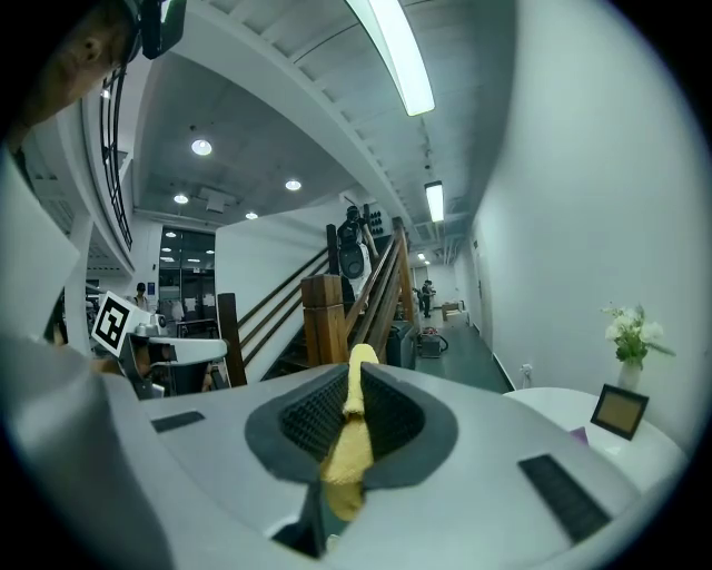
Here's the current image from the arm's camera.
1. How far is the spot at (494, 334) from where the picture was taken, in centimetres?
It's roughly 195.4 centimetres from the lens.
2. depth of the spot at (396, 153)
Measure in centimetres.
Approximately 152.6 centimetres.
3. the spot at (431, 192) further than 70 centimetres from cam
yep
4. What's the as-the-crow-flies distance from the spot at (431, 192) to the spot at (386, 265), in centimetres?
I'd say 102.4 centimetres.
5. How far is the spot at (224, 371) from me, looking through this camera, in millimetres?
The depth is 1515 millimetres.
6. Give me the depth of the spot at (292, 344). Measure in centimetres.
About 210.9 centimetres from the camera.
